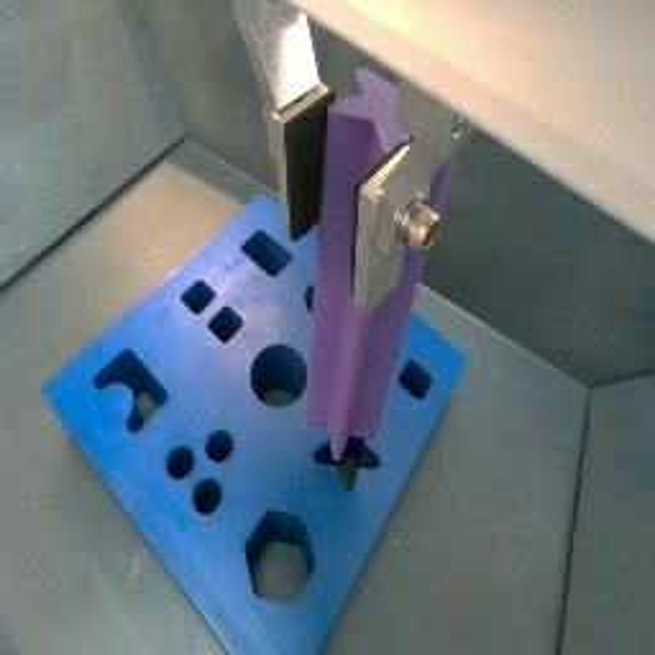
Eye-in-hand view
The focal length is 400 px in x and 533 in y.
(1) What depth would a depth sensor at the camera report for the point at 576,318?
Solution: 35.8cm
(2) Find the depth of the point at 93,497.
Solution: 29.7cm
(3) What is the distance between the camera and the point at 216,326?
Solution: 32.9cm
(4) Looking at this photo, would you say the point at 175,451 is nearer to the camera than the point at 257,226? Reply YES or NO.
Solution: YES
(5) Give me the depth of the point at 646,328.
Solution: 33.2cm
